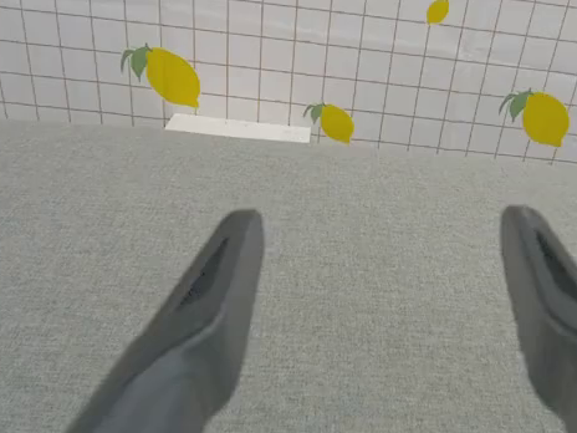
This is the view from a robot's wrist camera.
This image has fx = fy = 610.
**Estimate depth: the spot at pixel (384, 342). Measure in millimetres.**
271 millimeters

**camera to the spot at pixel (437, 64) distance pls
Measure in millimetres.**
888 millimeters

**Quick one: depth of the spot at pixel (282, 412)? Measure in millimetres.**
242 millimeters

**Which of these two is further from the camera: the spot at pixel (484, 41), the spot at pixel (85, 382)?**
The spot at pixel (484, 41)

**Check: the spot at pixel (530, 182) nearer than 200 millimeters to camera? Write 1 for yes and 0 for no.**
0

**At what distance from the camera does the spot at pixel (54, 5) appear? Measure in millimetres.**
894 millimeters

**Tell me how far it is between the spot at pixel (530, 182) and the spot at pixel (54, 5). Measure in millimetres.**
749 millimeters

